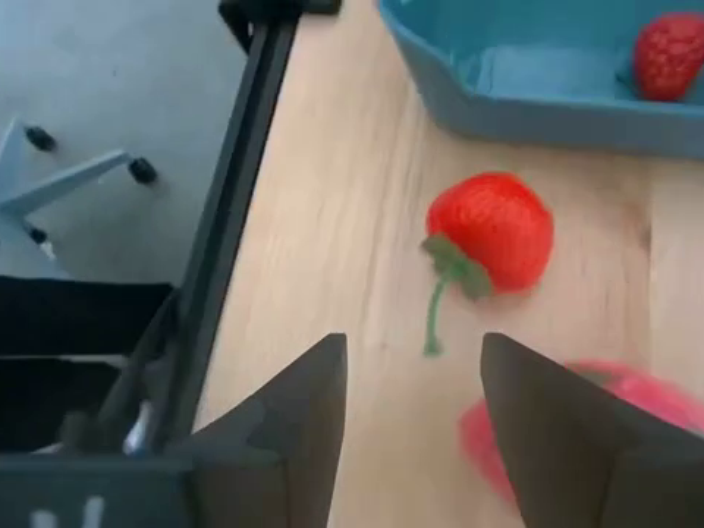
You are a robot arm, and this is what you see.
Operator: Compare the depth of the green stem at (434, 319) and the spot at (687, 110); which is closer to the camera?
Robot: the spot at (687, 110)
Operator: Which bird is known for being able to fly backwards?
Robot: The hummingbird
Operator: How far back from the lens is the spot at (188, 187), in cm?
Robot: 125.6 centimeters
Operator: Is the spot at (343, 346) or the spot at (505, 282) the nearer one?
Robot: the spot at (343, 346)
Operator: Which is closer to where the photo was taken from, the spot at (436, 170) or the spot at (641, 336)?
Robot: the spot at (641, 336)
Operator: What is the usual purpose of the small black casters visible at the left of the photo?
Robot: They normally allow a piece of furniture to roll across the floor.
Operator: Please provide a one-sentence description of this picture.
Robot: Two dark gripper fingers extend over a light wooden table holding a red strawberry-like item with a green stem, a pink object and a blue container with a red berry-like item inside, while a wheeled base stands on the grey floor to the left.
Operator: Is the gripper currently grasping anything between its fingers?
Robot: No, the gripper's fingers are open and nothing is held between them.
